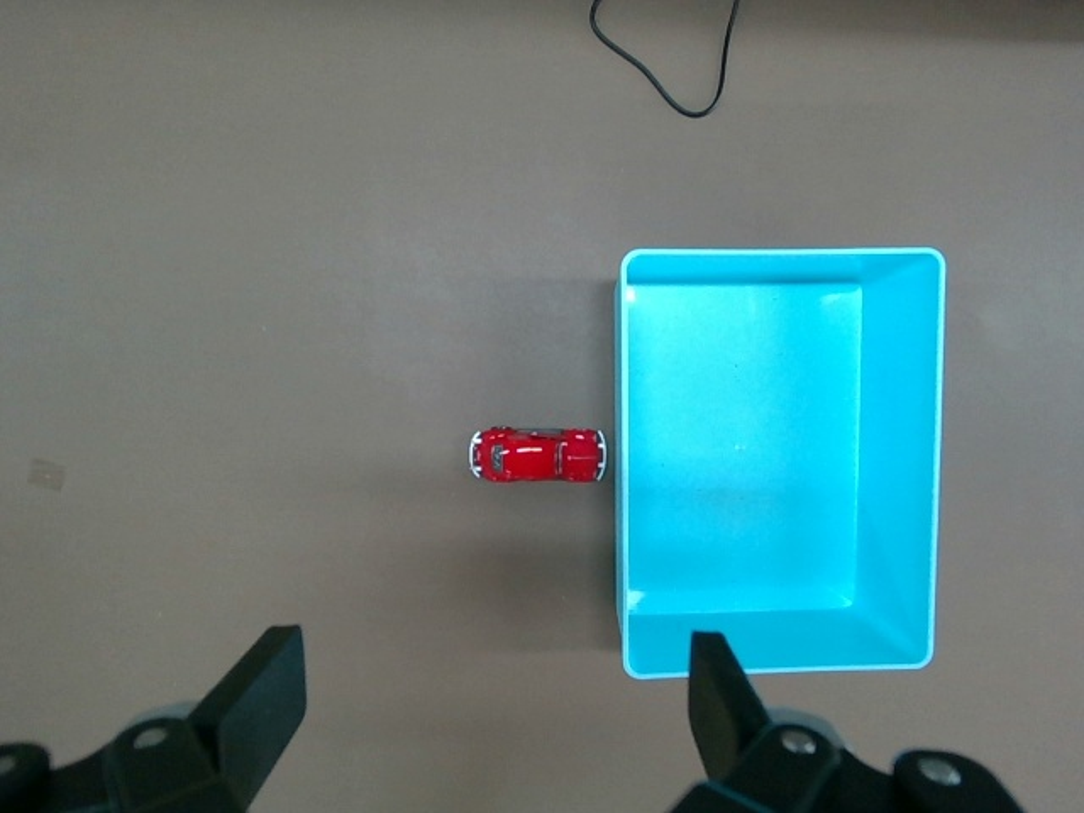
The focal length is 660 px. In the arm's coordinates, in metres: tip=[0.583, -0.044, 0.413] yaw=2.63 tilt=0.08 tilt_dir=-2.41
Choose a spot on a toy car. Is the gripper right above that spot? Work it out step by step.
Toy car: at (505, 456)
Spot straight below the gripper: (517, 464)
Error right in the image ≈ -0.009 m
Error up in the image ≈ 0.006 m
Image right, in the arm's axes = (cos(yaw), sin(yaw)) = (cos(2.63), sin(2.63)) = (-0.872, 0.490)
Image up, in the arm's axes = (-sin(yaw), cos(yaw)) = (-0.490, -0.872)
Move = error right × image right + error up × image up = -0.009 × (-0.872, 0.490) + 0.006 × (-0.490, -0.872) = (0.005, -0.010) m
Target = tip + move = (0.583, -0.044) + (0.005, -0.010) = (0.588, -0.054) m
Length of the move = √(0.005² + (-0.010)²) = 0.011 m
Lined up (within 0.02 m)? 0.011 < 0.02, so yes
